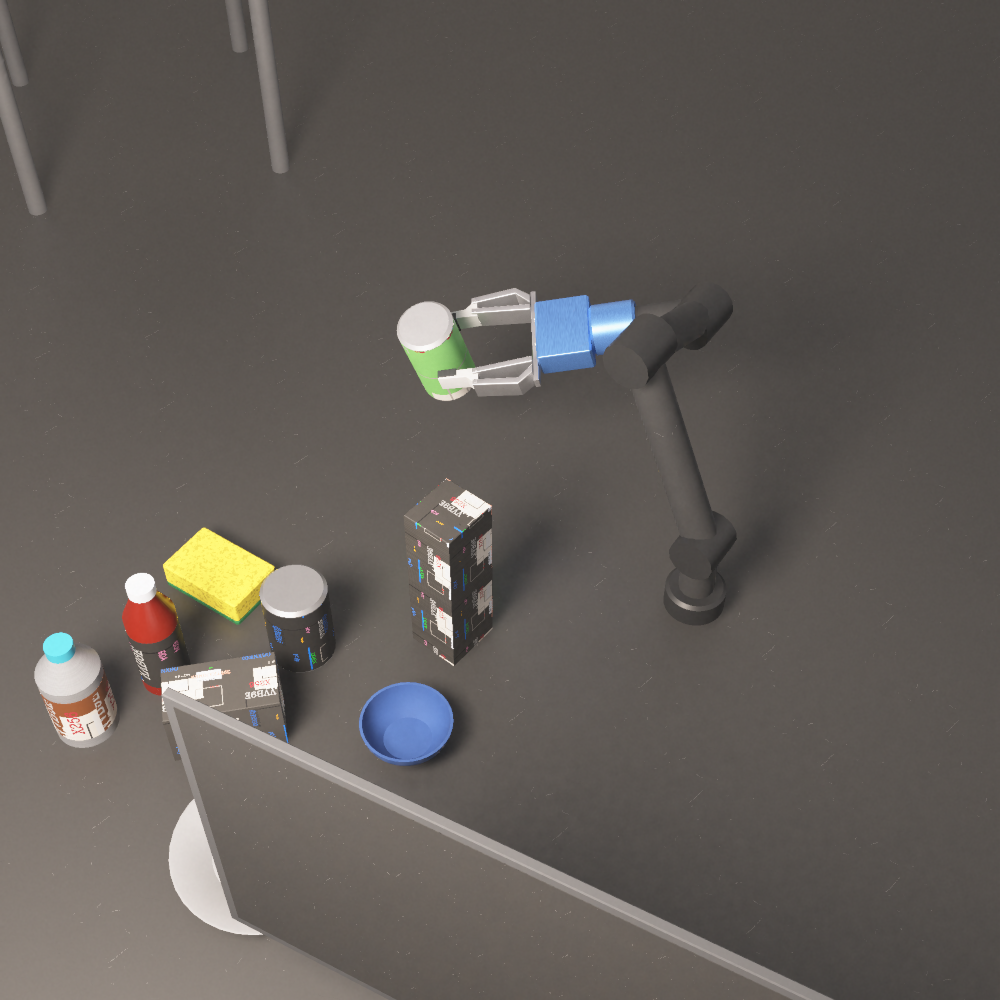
Measured in 3D, the distance from the bowl at (406, 723) to the can at (434, 346) is 0.42 metres.
The nearer to the camera, of point (335, 328) and the bowl at (406, 723), is the bowl at (406, 723).
distance from point (391, 529) to the bottle at (76, 692) is roughly 0.44 metres
